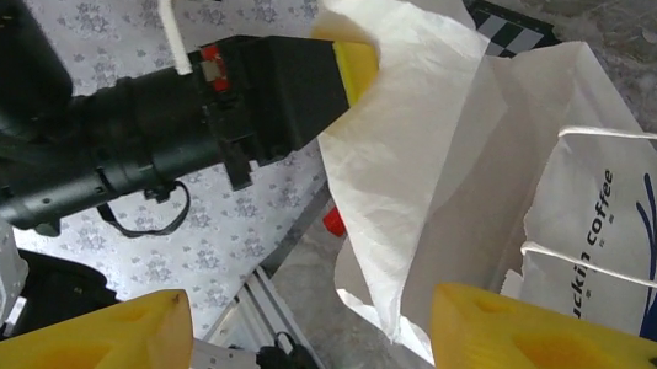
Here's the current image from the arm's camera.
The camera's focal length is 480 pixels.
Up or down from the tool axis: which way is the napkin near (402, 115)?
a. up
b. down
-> b. down
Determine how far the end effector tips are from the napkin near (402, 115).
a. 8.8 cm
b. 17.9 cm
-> b. 17.9 cm
